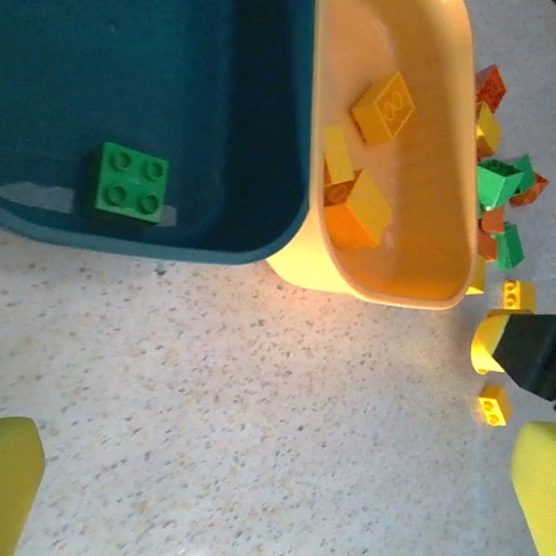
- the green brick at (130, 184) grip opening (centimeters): 3
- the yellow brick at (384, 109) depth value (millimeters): 339
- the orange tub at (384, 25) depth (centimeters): 37
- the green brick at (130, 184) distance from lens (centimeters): 22
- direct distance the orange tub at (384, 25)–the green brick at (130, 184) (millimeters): 267
